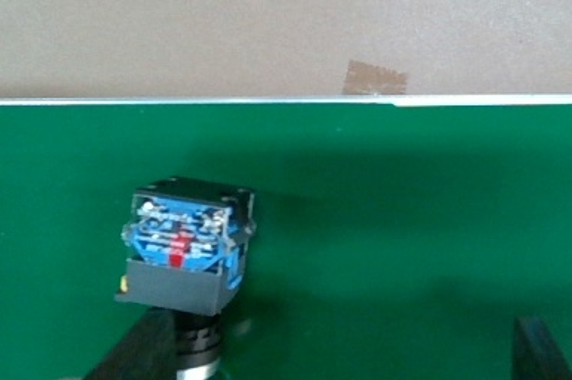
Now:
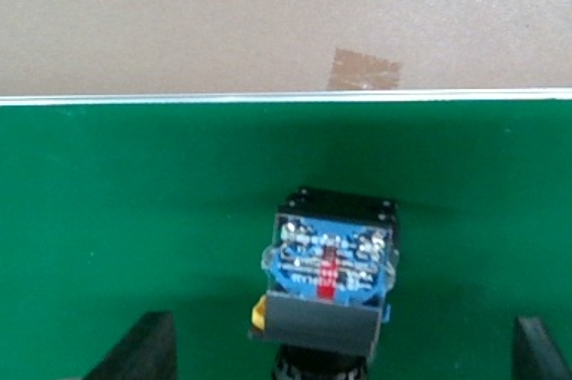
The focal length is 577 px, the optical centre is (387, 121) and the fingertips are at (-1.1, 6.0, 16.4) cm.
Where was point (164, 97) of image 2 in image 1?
[182, 99]
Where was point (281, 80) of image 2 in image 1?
[300, 89]
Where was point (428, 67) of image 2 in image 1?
[432, 78]
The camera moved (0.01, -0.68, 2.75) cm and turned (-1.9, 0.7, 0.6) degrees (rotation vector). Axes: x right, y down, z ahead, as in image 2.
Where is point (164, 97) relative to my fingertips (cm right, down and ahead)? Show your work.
Match in image 1: (182, 99)
Lens distortion: small
Without the rotation = (182, 99) rotated by (1.9, -0.7, -0.6) degrees = (173, 82)
Shift in y = 82 − 97 = -15 px
Pixels from centre = 82 − 121 = -39 px
Depth = (focal length × move down − pixels from centre × move ahead) ÷ shift = (577 × (-0.68) − (-39) × 2.75) ÷ (-15) = (-392.36 − (-107.25)) ÷ (-15) = -285.11 ÷ (-15) = 19.0 cm
Right of the camera = (x − centre x) × depth ÷ focal length = (164 − 387) × 19.0 ÷ 577 = -7.3 cm
Down from the camera = (y − centre y) × depth ÷ focal length = (97 − 121) × 19.0 ÷ 577 = -0.8 cm
From the fingertips = (right, down, depth) − fingertips = (-7.3, -0.8, 19.0) − (-1.1, 6.0, 16.4) = (-6.2, -6.8, 2.6) cm
Between the fingers? no
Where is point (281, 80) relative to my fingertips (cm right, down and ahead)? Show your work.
Match in image 1: (300, 89)
Lens distortion: small
Without the rotation = (300, 89) rotated by (1.9, -0.7, -0.6) degrees = (292, 71)
Shift in x = 292 − 281 = 11 px
Pixels from centre = 292 − 387 = -95 px
Depth = (focal length × move right − pixels from centre × move ahead) ÷ shift = (577 × 0.01 − (-95) × 2.75) ÷ 11 = (5.77 − (-261.25)) ÷ 11 = 267.02 ÷ 11 = 24.3 cm
Right of the camera = (x − centre x) × depth ÷ focal length = (281 − 387) × 24.3 ÷ 577 = -4.5 cm
Down from the camera = (y − centre y) × depth ÷ focal length = (80 − 121) × 24.3 ÷ 577 = -1.7 cm
From the fingertips = (right, down, depth) − fingertips = (-4.5, -1.7, 24.3) − (-1.1, 6.0, 16.4) = (-3.4, -7.7, 7.9) cm
Between the fingers? no
